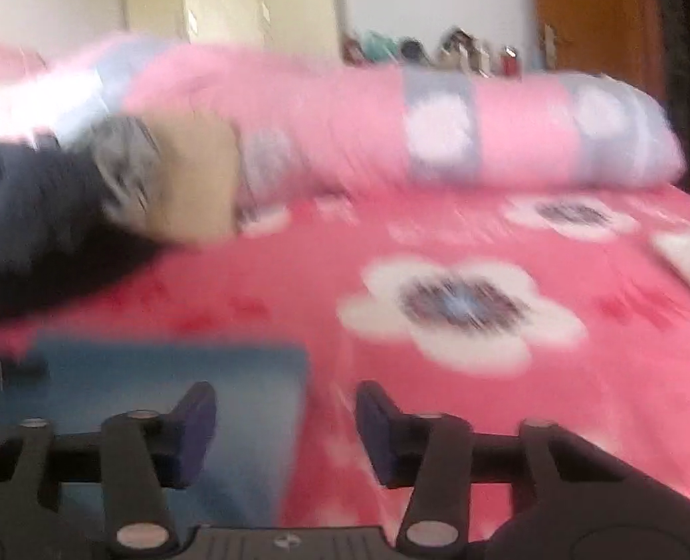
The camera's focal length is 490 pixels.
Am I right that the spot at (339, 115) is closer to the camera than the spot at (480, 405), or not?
no
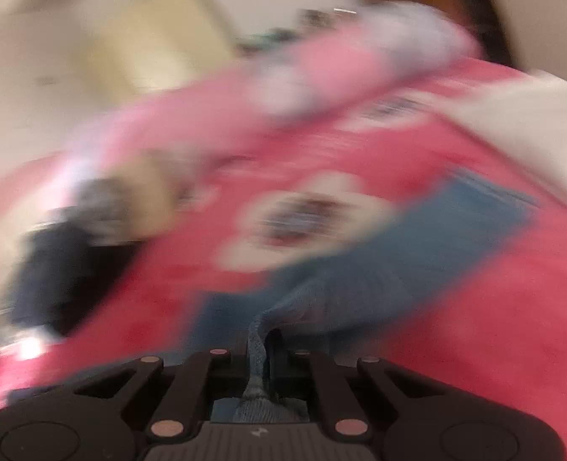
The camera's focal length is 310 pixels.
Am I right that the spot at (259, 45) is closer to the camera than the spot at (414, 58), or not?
no
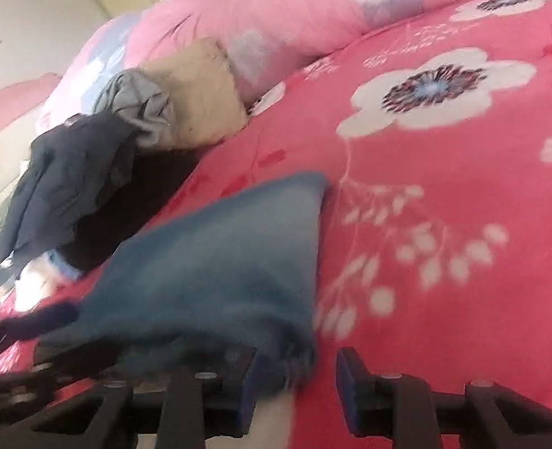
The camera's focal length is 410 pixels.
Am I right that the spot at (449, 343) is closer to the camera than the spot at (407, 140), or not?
yes
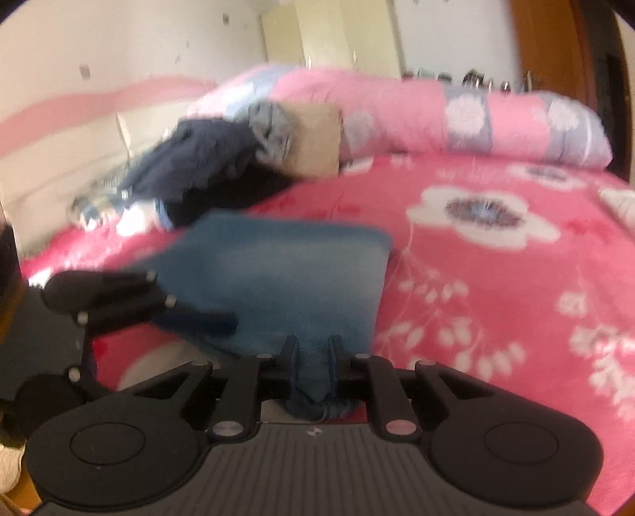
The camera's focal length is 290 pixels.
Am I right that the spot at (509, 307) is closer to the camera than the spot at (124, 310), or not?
no
